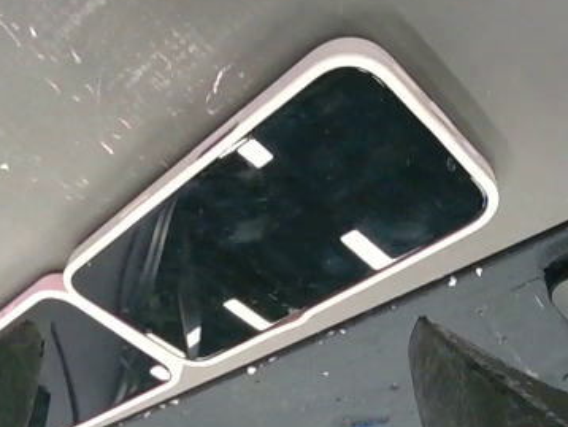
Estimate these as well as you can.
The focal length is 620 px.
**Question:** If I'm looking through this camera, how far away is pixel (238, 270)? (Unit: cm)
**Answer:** 22.1 cm.

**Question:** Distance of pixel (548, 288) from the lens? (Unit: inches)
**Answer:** 8.6 in.

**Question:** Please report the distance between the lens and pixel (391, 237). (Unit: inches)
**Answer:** 8.0 in.

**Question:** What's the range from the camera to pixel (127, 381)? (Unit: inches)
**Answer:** 11.0 in.

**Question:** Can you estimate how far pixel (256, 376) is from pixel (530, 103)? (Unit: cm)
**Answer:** 16.8 cm.

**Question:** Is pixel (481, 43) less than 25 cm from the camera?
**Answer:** Yes.

